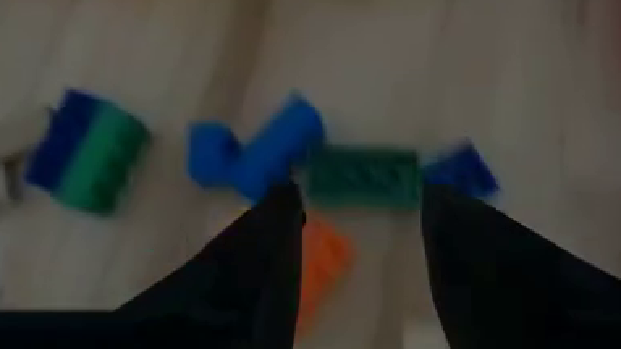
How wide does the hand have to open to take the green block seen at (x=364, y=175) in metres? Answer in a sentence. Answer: The breadth of the green block seen at (x=364, y=175) is about 0.035 m.
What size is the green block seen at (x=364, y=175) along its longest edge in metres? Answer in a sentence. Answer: At its longest, the green block seen at (x=364, y=175) measures roughly 0.067 m.
